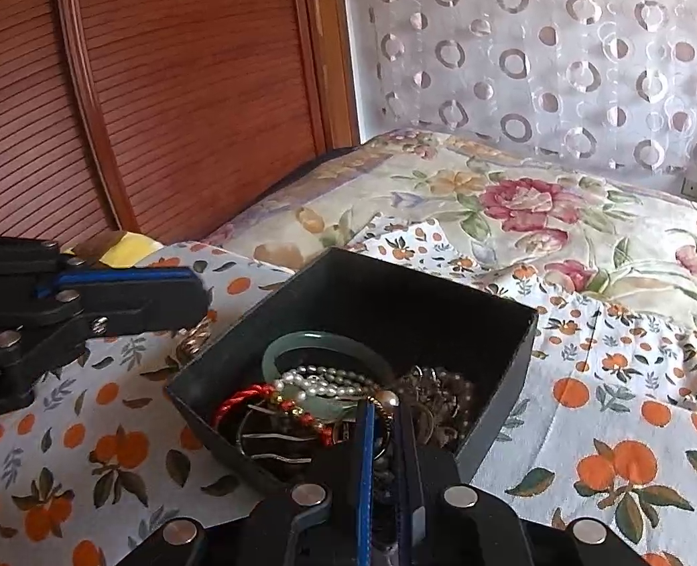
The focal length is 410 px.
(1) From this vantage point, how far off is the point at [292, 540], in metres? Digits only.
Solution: 0.063
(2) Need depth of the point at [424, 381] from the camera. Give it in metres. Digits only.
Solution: 0.180
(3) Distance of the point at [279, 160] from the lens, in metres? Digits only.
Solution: 1.192
